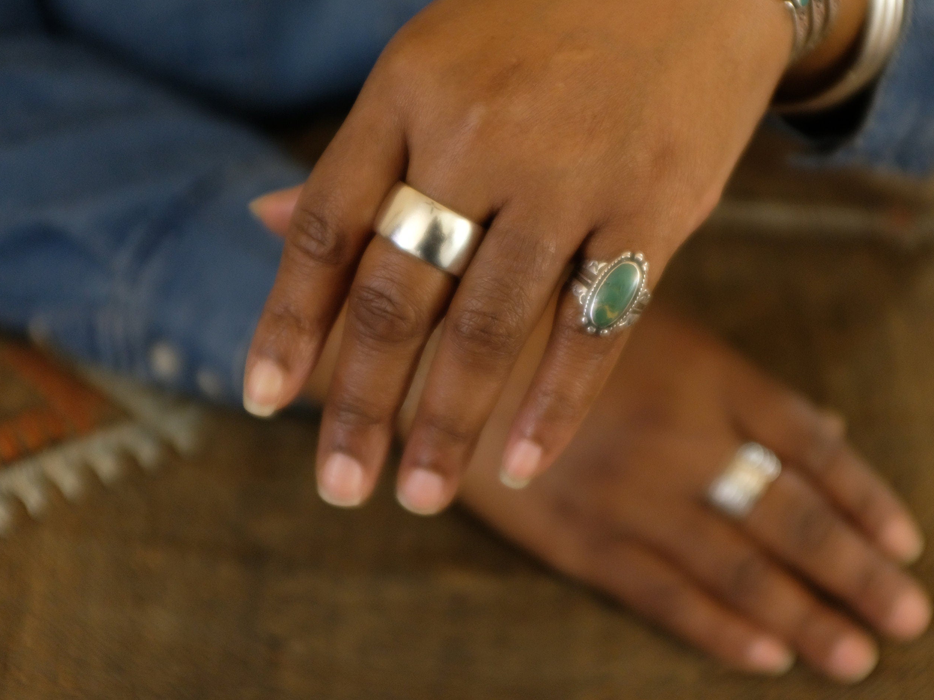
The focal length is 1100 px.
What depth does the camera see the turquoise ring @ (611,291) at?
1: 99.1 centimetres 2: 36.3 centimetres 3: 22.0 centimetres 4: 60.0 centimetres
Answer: 3: 22.0 centimetres
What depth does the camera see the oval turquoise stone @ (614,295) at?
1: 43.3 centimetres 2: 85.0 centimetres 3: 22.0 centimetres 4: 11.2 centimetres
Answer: 3: 22.0 centimetres
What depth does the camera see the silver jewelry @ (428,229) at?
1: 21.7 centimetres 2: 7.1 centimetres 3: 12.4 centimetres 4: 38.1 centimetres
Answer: 1: 21.7 centimetres
